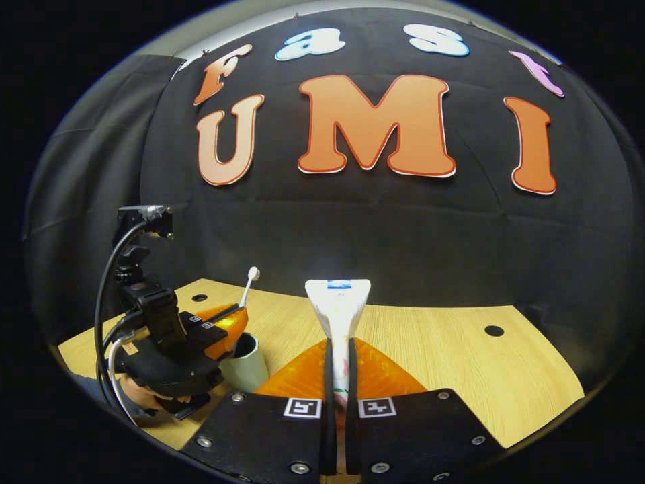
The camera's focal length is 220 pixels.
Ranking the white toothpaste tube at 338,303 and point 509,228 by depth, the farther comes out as point 509,228.
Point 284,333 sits 45 centimetres from the camera.
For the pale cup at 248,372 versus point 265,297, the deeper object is point 265,297.
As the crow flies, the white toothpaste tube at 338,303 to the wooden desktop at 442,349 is 35 centimetres.
